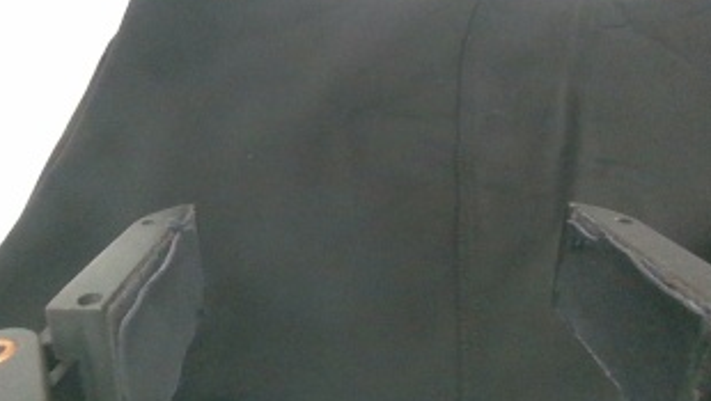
### Which of these is closer to the viewer: pixel column 111, row 131 or pixel column 510, row 60? Format: JSON
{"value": "pixel column 111, row 131"}

### Please tell me whether pixel column 443, row 166 or pixel column 659, row 282 is farther from the camera. Format: JSON
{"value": "pixel column 443, row 166"}

### distance camera pixel column 379, row 35
Use inches. Format: JSON
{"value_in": 7.4}

### What's the distance from my viewpoint to pixel column 624, row 232 (inches)? Format: JSON
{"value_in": 3.4}

